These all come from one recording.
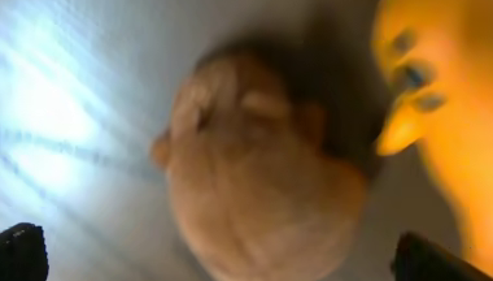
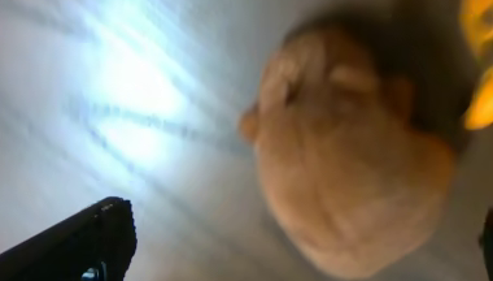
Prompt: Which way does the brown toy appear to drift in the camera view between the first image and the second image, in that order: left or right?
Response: right

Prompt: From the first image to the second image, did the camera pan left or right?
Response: left

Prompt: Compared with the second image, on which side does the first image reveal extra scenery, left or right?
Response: right

